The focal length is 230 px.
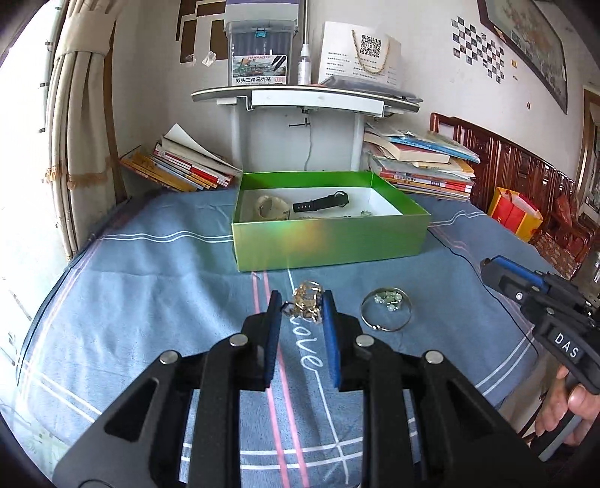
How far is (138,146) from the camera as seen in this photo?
50.6cm

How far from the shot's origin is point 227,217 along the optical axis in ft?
1.390

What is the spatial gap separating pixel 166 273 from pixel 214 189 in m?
0.301

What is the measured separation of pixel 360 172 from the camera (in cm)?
46.1

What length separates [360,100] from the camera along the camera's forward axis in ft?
1.178

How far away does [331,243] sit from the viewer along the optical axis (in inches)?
11.49

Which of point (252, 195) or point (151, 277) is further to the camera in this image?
point (252, 195)

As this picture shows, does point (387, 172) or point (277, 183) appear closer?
point (277, 183)

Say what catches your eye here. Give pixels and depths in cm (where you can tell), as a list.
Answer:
- open green box [330, 240]: 28.9 cm
- silver bangle [386, 310]
- blue bedspread [150, 300]: 23.7 cm
- white stand [300, 101]: 34.9 cm
- pale watch [272, 208]: 41.9 cm
- black band [321, 203]

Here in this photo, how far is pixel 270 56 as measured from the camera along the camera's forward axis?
394 mm

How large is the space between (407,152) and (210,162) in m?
0.461

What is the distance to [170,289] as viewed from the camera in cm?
25.8

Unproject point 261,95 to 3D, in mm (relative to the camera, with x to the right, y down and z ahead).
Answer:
(-65, -240, 333)

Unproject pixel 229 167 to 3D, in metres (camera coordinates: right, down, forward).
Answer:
(-0.176, -0.177, 0.541)

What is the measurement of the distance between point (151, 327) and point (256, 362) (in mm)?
213

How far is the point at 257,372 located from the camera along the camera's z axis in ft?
0.208

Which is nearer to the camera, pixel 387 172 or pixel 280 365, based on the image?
pixel 280 365

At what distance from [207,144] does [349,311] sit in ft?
1.992
